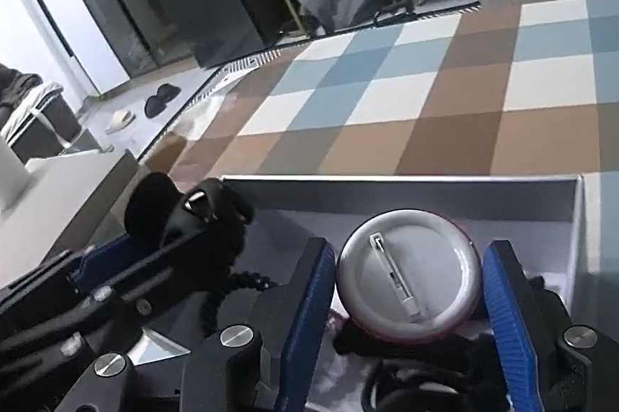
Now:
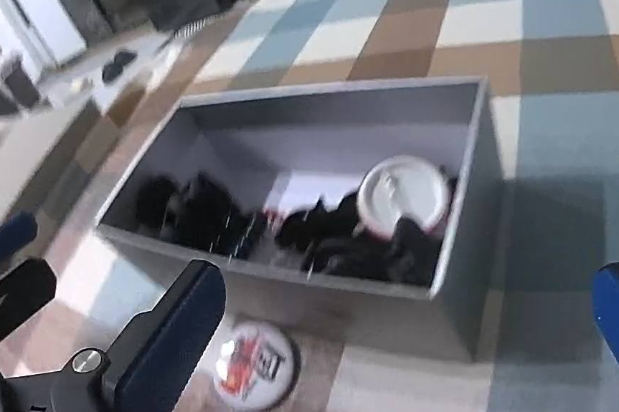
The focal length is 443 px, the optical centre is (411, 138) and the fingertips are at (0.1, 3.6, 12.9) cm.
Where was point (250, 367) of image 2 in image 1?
out of view
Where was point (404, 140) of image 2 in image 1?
[487, 236]
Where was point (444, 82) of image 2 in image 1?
[539, 177]
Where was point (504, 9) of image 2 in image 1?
[573, 66]
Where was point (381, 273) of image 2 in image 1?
[458, 399]
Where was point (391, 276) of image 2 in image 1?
[468, 404]
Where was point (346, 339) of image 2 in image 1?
out of view
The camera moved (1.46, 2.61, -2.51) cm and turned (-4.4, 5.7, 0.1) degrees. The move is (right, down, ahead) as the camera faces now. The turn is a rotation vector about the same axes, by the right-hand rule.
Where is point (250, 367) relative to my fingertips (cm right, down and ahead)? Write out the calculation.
In image 1: out of view, so can't triangulate
Depth by eye ~ 17.0 cm
Right of the camera ~ -7.2 cm
Down from the camera ~ 10.3 cm
From the fingertips = (right, down, depth) - fingertips = (-7.2, 10.3, 17.0) - (0.1, 3.6, 12.9) = (-7.3, 6.7, 4.1) cm
Between the fingers? no
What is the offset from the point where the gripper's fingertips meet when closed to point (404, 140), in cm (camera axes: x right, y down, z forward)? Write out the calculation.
In image 1: (487, 236)
Lens distortion: small
Corrected for the turn = (487, 236) rotated by (4.4, -5.7, -0.1) degrees = (442, 200)
Parallax in y = 200 - 140 = 60 px
Pixels from centre = 200 - 138 = 62 px
Depth = (focal length * move down - pixels from centre * move ahead) / parallax = (443 * 2.61 - 62 * (-2.51)) / 60 = (1156.23 - (-155.62)) / 60 = 1311.85 / 60 = 21.9 cm
Right of the camera = (x - centre x) * depth / focal length = (404 - 411) * 21.9 / 443 = -0.3 cm
Down from the camera = (y - centre y) * depth / focal length = (140 - 138) * 21.9 / 443 = 0.1 cm
From the fingertips = (right, down, depth) - fingertips = (-0.3, 0.1, 21.9) - (0.1, 3.6, 12.9) = (-0.4, -3.5, 9.0) cm
Between the fingers? no
